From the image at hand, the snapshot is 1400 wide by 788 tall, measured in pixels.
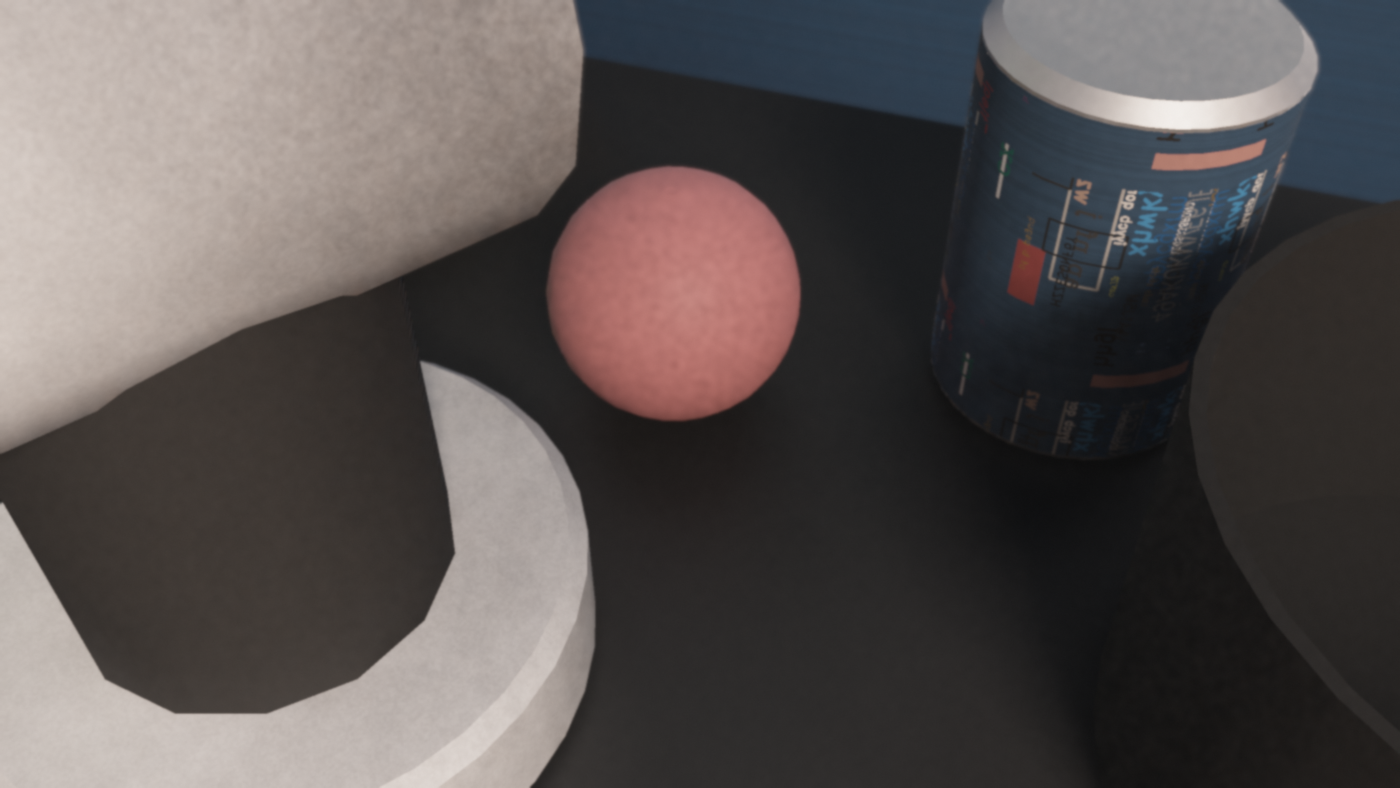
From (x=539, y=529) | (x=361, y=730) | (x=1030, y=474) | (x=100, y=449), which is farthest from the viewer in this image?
(x=1030, y=474)

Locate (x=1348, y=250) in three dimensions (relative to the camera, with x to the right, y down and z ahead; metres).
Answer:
(0.135, -0.030, 0.276)

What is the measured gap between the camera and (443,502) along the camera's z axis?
0.902 ft

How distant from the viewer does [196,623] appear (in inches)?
9.38

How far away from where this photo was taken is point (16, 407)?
0.573 ft

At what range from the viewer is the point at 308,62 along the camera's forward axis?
0.557 ft

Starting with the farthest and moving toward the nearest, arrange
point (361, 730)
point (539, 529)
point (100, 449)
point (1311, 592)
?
point (1311, 592)
point (539, 529)
point (361, 730)
point (100, 449)

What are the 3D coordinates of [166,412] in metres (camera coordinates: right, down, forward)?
(-0.082, 0.003, 0.203)

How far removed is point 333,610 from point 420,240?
82 mm

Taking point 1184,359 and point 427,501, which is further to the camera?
point 1184,359

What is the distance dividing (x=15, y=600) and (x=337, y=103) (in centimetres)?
16.4

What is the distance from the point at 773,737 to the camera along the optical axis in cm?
29.5

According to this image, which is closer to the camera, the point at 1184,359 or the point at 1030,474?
the point at 1184,359

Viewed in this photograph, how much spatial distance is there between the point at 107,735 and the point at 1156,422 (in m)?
0.255

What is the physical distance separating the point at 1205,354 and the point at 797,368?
5.91 inches

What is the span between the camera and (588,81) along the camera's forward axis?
0.487 meters

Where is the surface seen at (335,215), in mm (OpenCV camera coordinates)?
(-51, -25, 186)

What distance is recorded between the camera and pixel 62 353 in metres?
0.173

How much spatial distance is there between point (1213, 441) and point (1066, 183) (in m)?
0.066

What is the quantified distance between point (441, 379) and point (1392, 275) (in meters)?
0.218

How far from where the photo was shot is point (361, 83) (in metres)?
0.175

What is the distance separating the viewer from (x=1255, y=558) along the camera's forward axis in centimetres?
32.4
